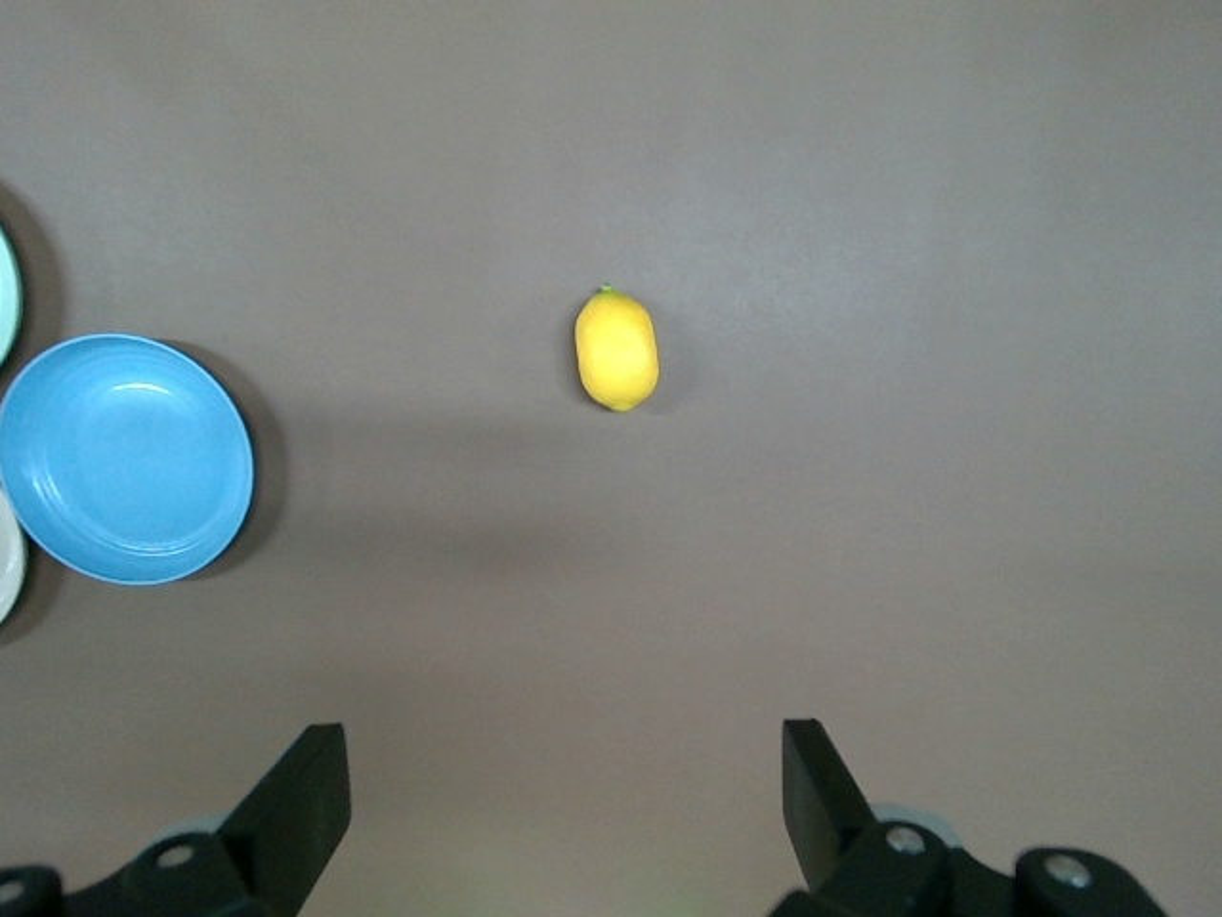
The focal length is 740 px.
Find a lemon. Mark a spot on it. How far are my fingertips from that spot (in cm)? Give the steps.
Where the fingertips would meet: pixel (566, 730), depth ≈ 16.4 cm
Lemon: pixel (615, 350), depth ≈ 52.9 cm
Forward = object depth − fingertip depth = 52.9 − 16.4 = 36.5 cm
Right of the fingertips ≈ 1.1 cm
Down from the fingertips ≈ -13.9 cm
Total distance = √(forward² + right² + down²) = √(36.5² + 1.1² + (-13.9)²) = 39.1 cm
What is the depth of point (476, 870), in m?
0.659
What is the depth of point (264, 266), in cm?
56.6
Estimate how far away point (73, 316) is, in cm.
57.2
